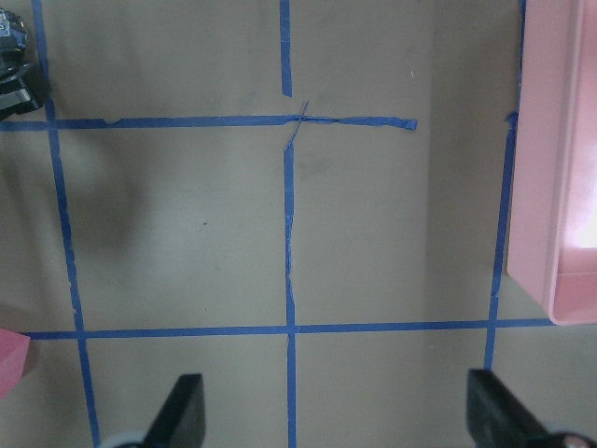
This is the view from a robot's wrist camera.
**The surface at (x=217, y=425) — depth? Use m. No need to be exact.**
0.53

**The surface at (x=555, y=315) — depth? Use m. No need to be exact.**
0.41

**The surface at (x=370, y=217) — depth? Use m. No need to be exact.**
0.47

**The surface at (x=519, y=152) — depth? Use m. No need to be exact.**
0.45

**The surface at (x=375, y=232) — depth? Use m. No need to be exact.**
0.48

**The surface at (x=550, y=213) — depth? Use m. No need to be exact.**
0.39

